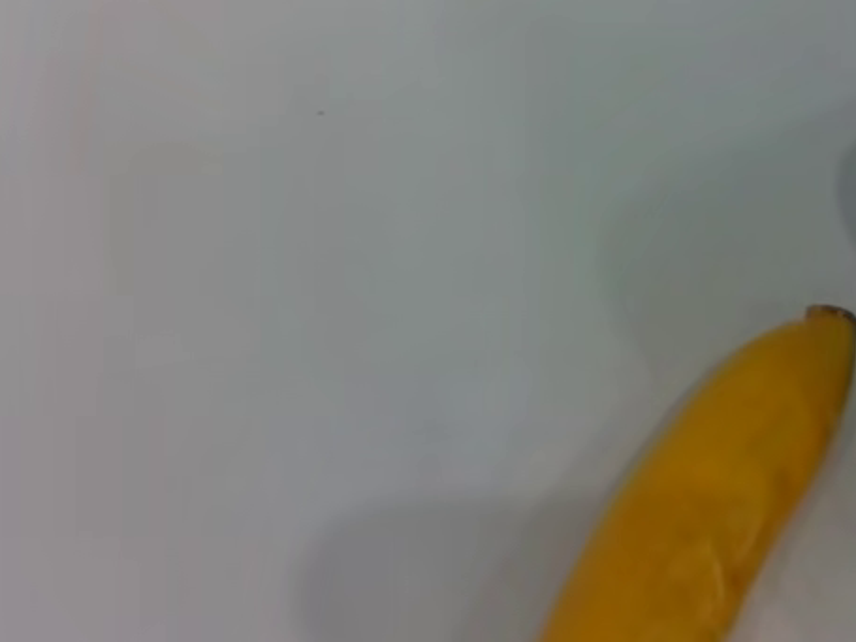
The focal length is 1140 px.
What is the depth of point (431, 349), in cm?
31.4
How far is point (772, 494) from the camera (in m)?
0.25
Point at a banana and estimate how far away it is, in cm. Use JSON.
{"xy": [646, 612], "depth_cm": 23.8}
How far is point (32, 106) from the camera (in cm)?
35.9
